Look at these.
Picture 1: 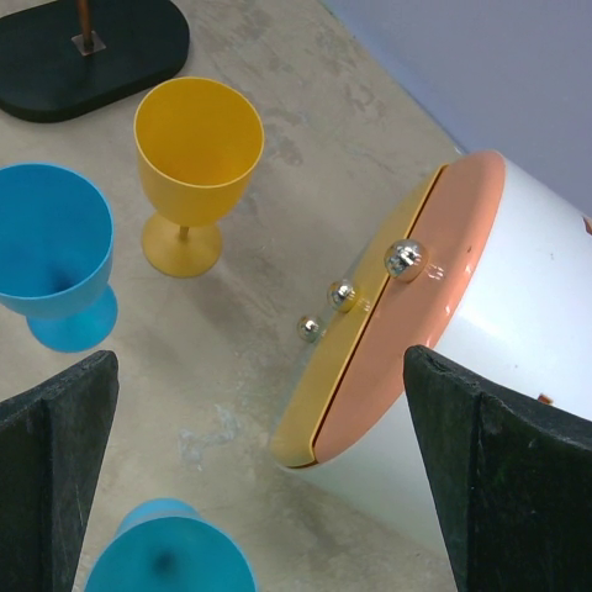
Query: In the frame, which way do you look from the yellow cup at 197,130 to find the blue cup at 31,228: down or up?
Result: down
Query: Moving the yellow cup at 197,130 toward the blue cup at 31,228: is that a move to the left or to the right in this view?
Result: left
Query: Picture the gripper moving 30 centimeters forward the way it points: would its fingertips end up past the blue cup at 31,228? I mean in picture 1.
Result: Yep
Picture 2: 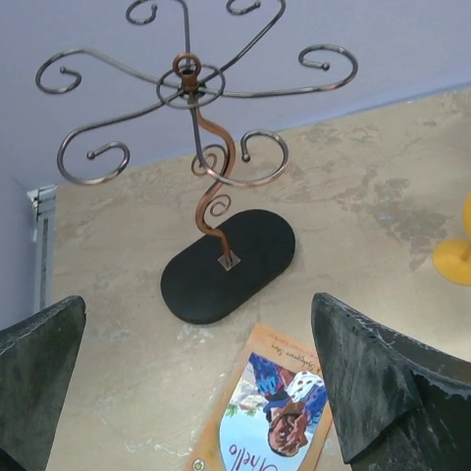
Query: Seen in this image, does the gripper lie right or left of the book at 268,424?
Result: left
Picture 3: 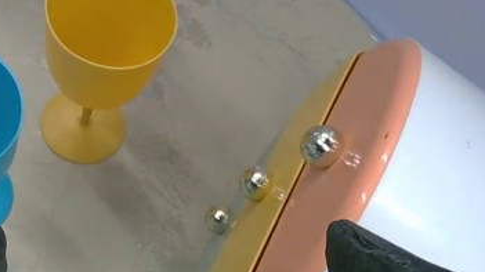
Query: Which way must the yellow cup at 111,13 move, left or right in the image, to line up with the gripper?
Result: right
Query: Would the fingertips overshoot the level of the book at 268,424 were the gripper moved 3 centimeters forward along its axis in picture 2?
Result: Nope
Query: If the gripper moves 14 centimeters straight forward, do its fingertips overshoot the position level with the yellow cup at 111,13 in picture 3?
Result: Nope
